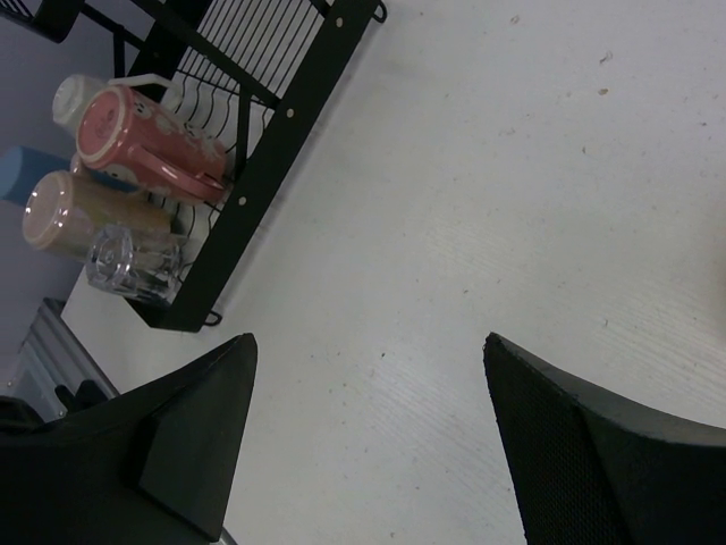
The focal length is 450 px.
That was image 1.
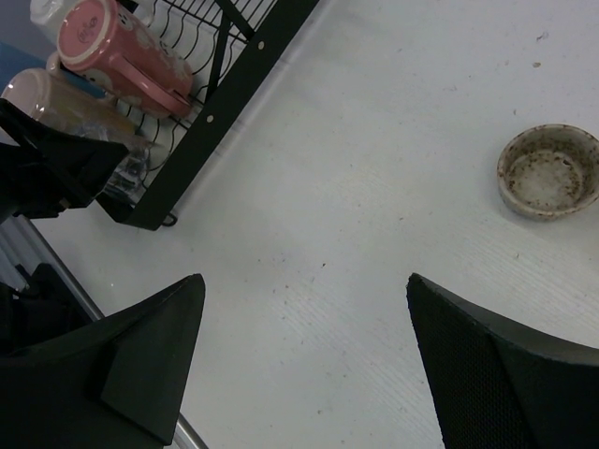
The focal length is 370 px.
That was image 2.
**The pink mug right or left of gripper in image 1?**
Left.

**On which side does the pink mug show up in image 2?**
Left.

